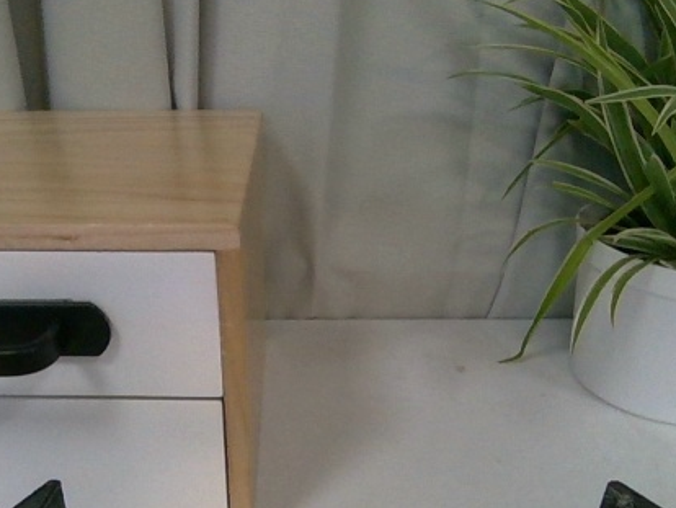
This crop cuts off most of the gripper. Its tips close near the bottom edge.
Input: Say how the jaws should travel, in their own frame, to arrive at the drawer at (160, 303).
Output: 2.2 inches to the left; 2.4 inches down; 7.6 inches forward
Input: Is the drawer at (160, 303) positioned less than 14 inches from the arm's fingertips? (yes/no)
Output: Yes
